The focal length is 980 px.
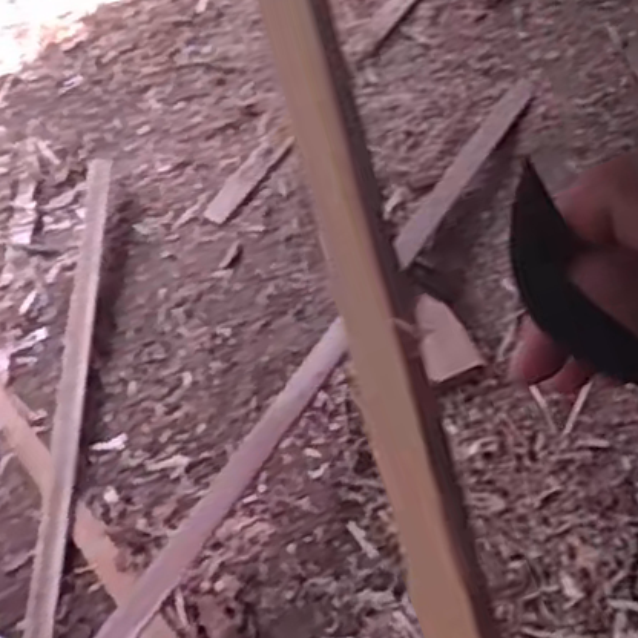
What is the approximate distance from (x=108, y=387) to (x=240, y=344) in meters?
0.11

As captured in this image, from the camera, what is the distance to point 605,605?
716 millimetres

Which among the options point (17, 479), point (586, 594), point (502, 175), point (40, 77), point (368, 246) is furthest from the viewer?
point (40, 77)

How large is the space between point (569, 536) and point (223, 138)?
491mm

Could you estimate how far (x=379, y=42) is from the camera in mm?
986

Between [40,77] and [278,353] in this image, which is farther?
[40,77]

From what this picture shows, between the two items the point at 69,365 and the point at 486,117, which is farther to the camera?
the point at 486,117

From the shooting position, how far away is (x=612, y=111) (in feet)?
3.00

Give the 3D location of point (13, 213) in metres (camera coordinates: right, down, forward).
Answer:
(-0.281, -0.099, 0.940)

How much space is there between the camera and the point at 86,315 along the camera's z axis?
860mm

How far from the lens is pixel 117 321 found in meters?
0.87

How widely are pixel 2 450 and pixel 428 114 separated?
48.3 centimetres

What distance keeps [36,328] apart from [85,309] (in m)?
0.05

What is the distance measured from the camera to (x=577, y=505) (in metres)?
0.76

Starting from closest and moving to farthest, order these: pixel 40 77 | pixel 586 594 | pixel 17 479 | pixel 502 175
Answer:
pixel 586 594
pixel 17 479
pixel 502 175
pixel 40 77

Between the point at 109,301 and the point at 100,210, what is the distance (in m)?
0.09

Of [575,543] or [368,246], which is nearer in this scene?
[368,246]

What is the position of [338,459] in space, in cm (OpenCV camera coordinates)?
(1.6, 11.0, 79.5)

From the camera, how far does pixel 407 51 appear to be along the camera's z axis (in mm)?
979

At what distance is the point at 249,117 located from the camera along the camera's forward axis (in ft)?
3.17

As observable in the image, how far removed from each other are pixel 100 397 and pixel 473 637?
2.156 feet

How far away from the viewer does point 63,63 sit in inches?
40.40

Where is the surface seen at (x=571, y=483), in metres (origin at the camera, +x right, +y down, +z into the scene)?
(0.197, 0.128, 0.766)
